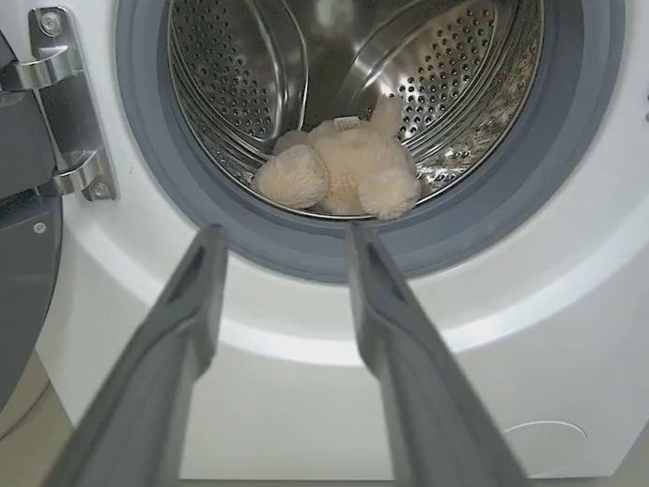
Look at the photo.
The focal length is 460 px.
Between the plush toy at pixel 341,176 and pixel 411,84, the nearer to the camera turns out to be the plush toy at pixel 341,176.
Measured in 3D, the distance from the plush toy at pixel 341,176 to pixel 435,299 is 162 millimeters.
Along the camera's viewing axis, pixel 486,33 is 660 millimeters out.
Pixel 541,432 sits 511 millimeters from the camera.
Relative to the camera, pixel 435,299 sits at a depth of 426 millimeters.
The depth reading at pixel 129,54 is 296 millimeters.
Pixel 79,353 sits 431 millimeters from the camera.
